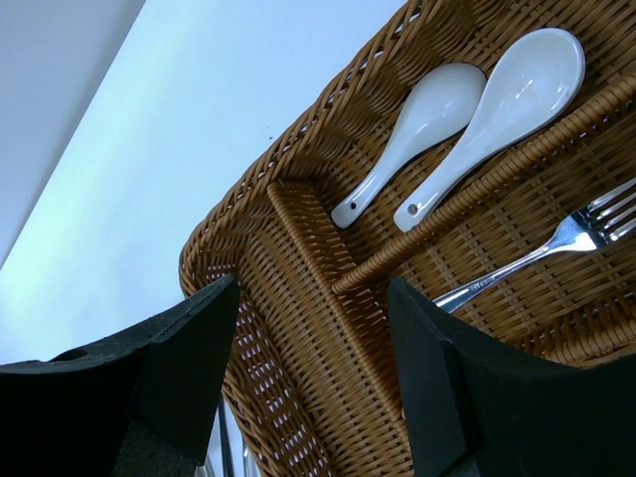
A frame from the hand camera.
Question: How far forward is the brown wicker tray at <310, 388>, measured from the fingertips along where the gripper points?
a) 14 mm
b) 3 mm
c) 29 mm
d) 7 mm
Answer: c

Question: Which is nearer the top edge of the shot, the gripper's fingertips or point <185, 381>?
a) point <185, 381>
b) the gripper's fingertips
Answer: b

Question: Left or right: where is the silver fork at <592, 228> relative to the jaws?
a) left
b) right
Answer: b

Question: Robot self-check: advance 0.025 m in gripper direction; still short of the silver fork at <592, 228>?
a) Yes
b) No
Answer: a

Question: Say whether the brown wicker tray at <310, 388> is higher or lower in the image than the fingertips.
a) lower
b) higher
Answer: a

